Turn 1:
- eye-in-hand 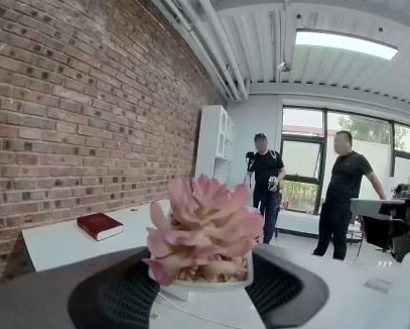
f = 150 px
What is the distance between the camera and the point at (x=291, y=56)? 1.88 metres
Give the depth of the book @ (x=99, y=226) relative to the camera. 0.63 metres
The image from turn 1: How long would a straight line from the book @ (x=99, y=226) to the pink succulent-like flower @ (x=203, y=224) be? 0.79 metres
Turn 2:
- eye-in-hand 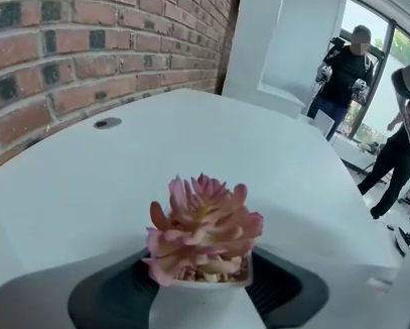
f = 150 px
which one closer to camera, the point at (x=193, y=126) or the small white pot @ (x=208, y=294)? the small white pot @ (x=208, y=294)
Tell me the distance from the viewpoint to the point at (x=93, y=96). 0.29 metres
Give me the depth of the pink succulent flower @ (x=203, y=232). 0.07 metres
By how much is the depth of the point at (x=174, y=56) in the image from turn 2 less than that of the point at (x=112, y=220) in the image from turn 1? 0.21 metres
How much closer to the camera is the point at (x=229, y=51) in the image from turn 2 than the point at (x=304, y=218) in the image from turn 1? 1.43 metres
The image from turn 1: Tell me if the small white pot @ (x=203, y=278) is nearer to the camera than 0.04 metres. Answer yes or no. no
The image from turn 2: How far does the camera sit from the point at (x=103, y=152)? 0.20 metres
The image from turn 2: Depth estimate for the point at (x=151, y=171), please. 0.19 metres
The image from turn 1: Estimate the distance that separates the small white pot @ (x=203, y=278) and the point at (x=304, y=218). 3.29 metres
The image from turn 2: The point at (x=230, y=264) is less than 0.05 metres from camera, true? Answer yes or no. no
